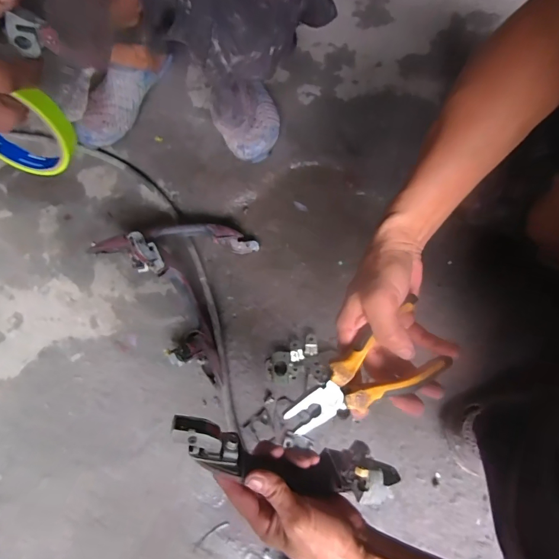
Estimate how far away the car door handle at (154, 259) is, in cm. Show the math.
Endpoints: (90, 251), (259, 245)
True size ≈ 28.8 cm
Size in pixels = √((259 − 90)² + (251 − 245)²) = 169 px
Focal length ≈ 350 px
Distance from the camera = focal length × true size ÷ size in pixels = 350 × 28.8 ÷ 169 = 59.6 cm
